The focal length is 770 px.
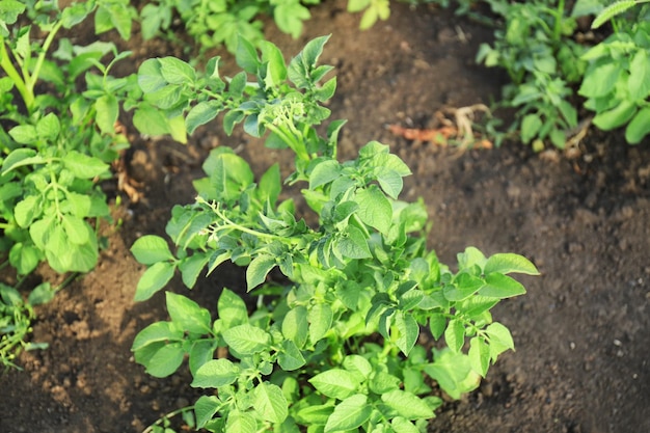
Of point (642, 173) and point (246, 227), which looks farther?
point (642, 173)

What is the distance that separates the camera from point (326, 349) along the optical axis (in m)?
2.62

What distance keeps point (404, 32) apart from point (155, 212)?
1.56m

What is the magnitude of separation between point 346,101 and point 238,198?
127 cm

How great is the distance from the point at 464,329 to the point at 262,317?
0.81 m

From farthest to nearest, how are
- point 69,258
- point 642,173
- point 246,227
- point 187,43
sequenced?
point 187,43 → point 642,173 → point 69,258 → point 246,227

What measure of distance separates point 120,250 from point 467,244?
1.40 metres

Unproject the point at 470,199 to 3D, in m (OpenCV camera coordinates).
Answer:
(0.62, -0.07, 3.27)

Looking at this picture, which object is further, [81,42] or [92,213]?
[81,42]

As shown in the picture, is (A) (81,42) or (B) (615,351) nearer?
(B) (615,351)

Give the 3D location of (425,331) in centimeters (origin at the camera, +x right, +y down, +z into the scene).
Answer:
(38, 43, 289)

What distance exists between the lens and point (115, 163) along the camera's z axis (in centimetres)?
333

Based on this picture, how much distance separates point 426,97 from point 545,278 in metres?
1.07

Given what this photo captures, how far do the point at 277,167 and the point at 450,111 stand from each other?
1.24m

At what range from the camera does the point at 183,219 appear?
2197 millimetres

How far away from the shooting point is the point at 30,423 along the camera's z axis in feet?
8.84

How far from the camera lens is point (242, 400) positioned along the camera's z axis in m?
2.04

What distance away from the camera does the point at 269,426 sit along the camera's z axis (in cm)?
229

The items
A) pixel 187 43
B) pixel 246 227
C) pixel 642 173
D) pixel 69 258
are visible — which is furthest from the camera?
pixel 187 43

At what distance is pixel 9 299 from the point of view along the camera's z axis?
9.48ft

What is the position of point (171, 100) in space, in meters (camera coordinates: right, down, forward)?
(-0.43, -0.33, 2.18)

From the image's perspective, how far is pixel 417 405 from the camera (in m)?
2.13

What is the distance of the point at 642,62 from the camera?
9.02 ft
